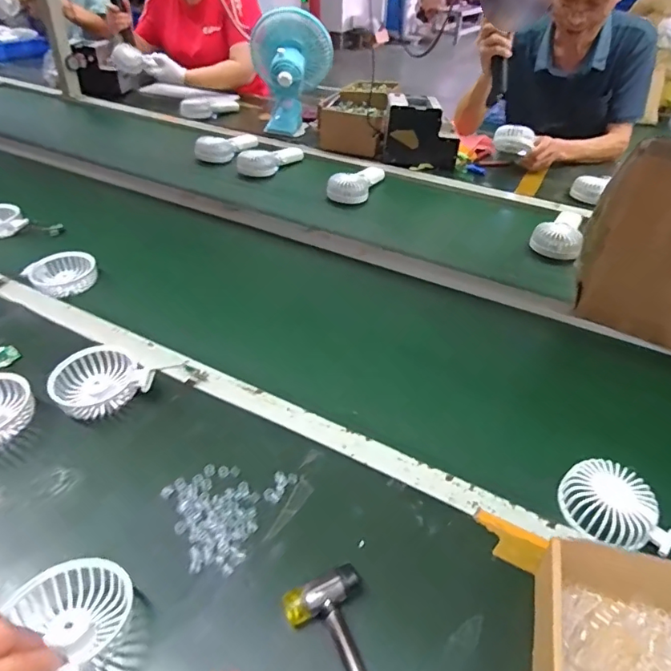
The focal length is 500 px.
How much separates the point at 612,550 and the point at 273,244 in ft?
2.567

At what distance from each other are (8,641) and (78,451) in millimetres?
215

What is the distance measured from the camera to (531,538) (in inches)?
18.49

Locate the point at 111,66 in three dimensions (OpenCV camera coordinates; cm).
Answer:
(-74.2, -89.3, 160.8)

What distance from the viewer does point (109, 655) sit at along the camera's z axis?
0.394m

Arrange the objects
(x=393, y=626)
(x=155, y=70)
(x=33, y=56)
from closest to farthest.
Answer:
(x=393, y=626) → (x=155, y=70) → (x=33, y=56)

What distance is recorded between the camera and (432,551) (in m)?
0.460

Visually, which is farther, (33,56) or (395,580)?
(33,56)

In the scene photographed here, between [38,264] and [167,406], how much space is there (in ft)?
1.301

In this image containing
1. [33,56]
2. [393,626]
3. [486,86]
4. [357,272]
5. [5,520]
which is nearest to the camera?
[393,626]

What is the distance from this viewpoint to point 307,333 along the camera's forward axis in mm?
994

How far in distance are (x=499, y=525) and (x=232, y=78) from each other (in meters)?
1.648

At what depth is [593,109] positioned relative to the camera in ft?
4.178

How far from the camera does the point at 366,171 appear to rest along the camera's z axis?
1.119 meters

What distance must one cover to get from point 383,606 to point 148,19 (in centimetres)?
204.3

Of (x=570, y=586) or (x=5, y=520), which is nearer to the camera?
(x=570, y=586)

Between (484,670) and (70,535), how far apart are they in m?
0.371

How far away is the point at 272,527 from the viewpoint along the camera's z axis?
0.472 m

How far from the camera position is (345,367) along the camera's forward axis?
964 millimetres

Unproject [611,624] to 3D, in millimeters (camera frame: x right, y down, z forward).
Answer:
(221, 230, 408)

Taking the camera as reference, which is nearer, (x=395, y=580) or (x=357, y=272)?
(x=395, y=580)

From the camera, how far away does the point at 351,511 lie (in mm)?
485

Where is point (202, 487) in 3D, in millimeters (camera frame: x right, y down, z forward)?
(-129, 147, 498)
